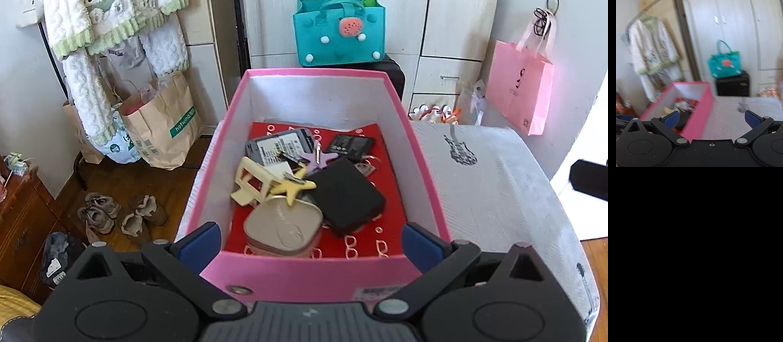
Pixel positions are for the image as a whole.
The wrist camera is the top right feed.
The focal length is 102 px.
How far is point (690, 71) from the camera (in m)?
1.356
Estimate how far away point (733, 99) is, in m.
0.479
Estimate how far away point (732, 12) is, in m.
0.789
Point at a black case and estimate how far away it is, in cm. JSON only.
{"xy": [733, 84], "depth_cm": 95.8}
